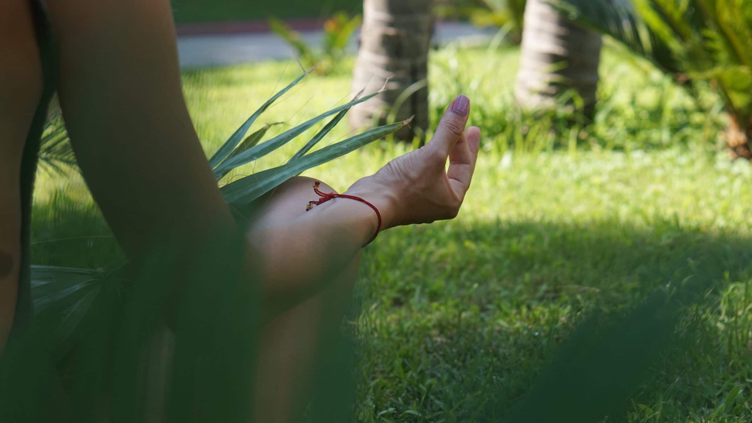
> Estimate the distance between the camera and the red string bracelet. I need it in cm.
101.5
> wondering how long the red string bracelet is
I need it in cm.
7.2
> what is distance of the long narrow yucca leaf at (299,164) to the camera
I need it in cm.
108.8
